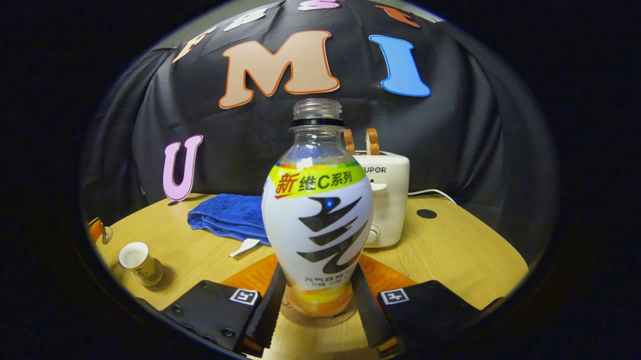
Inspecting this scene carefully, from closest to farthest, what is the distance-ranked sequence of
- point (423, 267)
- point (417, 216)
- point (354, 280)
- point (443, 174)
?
point (354, 280)
point (423, 267)
point (417, 216)
point (443, 174)

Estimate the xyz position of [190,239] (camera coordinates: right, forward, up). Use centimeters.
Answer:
(-28.3, 24.6, -13.6)

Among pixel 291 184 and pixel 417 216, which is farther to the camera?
pixel 417 216

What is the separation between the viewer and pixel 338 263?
0.08 m

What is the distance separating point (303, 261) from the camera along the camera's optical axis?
3.00 inches

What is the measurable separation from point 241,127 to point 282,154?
173 millimetres

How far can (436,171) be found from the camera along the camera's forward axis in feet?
1.31

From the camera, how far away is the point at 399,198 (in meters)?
0.21

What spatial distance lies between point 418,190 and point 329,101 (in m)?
0.48

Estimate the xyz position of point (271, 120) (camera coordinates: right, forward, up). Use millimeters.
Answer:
(-143, 424, 212)

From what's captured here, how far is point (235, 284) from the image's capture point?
7.5 centimetres

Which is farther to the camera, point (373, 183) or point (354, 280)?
point (373, 183)

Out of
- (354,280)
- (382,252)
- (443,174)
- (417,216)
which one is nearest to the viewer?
(354,280)

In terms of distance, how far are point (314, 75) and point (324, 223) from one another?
1.547ft

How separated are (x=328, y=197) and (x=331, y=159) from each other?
0.066 feet

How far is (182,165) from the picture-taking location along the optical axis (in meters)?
0.48

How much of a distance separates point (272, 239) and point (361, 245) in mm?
50

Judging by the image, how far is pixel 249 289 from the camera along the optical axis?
2.86 inches

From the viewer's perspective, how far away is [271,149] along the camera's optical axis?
1.508 ft

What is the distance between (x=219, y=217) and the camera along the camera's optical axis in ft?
0.99

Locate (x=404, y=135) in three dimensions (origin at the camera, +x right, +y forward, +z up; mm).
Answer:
(234, 386, 155)

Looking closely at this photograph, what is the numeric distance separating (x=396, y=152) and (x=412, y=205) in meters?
0.17
